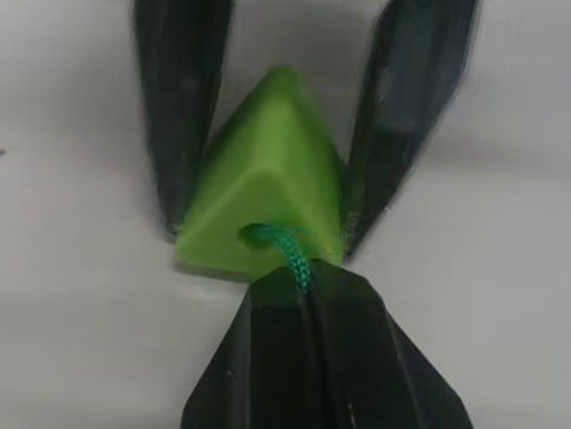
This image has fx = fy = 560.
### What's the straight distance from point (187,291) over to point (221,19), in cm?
Approximately 5.2 cm.

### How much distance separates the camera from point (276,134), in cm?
Approximately 10.1 cm.

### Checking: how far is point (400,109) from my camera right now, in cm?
Approximately 9.6 cm.

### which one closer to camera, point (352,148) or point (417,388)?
Point (417,388).

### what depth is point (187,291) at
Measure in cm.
Approximately 10.7 cm.

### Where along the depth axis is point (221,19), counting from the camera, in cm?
Approximately 10.6 cm.

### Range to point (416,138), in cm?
Approximately 9.7 cm.

